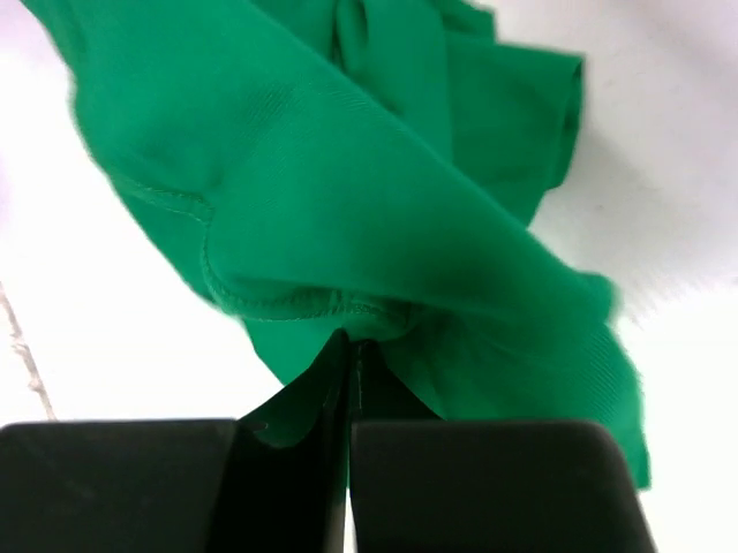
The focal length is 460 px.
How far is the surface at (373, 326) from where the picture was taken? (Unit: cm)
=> 12.4 centimeters
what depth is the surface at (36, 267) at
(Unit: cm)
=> 31.8 centimeters
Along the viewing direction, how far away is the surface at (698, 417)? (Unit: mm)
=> 178 millimeters
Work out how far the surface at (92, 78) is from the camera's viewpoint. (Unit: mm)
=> 111 millimeters
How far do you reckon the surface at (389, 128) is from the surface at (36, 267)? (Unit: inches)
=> 13.1 inches
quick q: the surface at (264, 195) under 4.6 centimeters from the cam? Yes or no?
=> no
